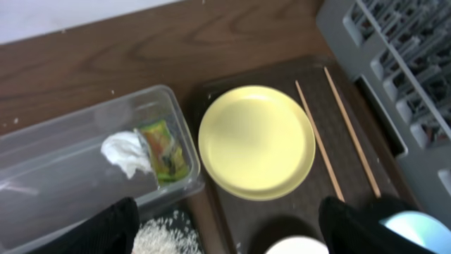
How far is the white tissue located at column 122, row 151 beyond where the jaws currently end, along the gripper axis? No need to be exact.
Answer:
211 mm
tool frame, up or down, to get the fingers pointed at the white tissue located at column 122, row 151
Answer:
down
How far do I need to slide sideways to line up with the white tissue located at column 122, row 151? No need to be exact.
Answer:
left: 151 mm
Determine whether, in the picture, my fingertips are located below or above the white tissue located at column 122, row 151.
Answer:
below
